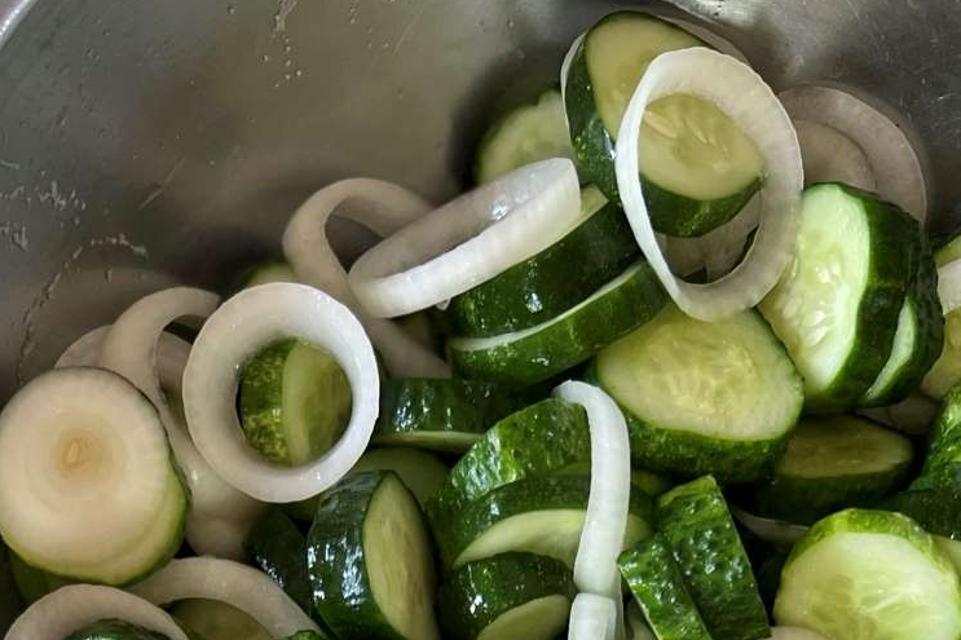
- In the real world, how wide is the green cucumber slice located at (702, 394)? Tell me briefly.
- Roughly 1.5 inches.
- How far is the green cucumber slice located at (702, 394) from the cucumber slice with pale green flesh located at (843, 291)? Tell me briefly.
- Approximately 1.2 inches.
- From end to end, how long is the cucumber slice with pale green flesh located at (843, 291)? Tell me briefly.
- 1.6 inches, roughly.
